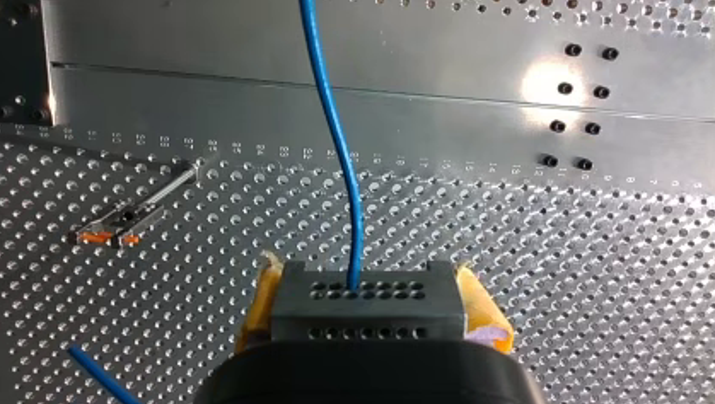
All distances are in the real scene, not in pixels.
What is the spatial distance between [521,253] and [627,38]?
0.643ft

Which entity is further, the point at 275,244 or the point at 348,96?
the point at 275,244

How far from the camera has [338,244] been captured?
46.3 cm

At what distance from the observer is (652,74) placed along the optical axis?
1.383 feet

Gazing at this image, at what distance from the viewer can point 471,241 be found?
46.2 cm

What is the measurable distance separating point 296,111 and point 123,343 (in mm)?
279

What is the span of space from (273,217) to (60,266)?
0.203 metres

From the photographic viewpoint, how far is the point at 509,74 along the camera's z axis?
0.421 metres

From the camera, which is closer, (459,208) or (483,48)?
(483,48)

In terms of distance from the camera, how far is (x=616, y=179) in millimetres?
447

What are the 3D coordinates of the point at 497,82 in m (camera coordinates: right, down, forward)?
(0.114, -0.097, 0.423)

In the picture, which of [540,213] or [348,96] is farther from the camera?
[540,213]

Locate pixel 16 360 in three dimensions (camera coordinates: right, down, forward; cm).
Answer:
(-33.0, 15.4, 49.5)

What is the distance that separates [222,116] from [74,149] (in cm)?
12.9

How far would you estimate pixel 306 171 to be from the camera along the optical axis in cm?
44.3

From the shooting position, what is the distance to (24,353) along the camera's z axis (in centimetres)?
49.2

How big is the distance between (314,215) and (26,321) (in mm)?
292

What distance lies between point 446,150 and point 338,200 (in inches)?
4.02

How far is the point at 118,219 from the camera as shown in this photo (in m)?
0.319

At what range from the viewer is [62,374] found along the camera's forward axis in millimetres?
500

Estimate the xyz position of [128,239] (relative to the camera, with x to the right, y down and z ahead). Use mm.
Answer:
(-129, 21, 292)
